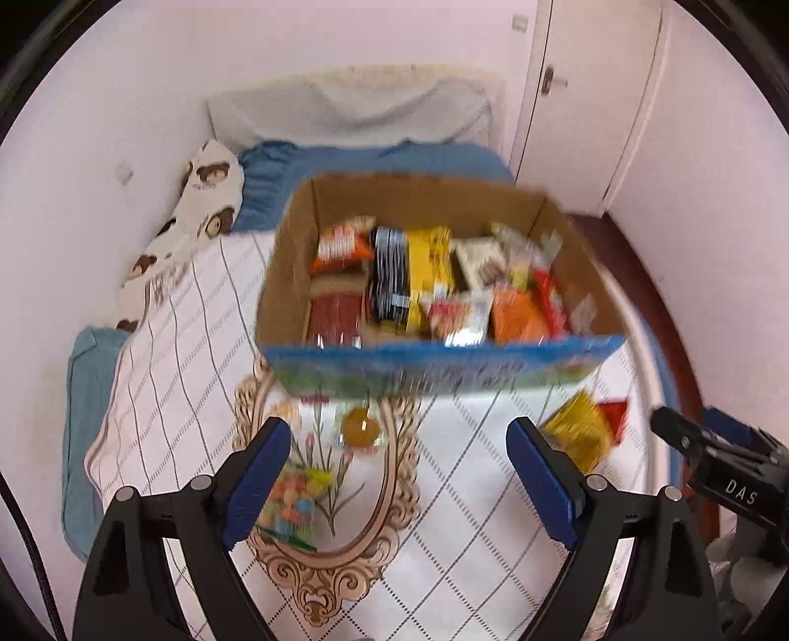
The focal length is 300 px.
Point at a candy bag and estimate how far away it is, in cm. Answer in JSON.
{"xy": [291, 503], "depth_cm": 24.5}
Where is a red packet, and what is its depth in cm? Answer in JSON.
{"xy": [613, 411], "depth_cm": 26.6}
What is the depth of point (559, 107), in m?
1.138
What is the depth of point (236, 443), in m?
0.284
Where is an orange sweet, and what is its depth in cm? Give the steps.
Position in the image: (362, 426)
Edges: (340, 428), (379, 428)
Size in the image = 379 - 340 = 39 px
Physical size ≈ 3.9 cm
Depth = focal length × physical size / size in the image = 300 × 3.9 / 39 = 30.0 cm
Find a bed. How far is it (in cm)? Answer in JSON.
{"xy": [162, 316], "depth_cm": 36.7}
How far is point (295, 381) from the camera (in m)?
0.252
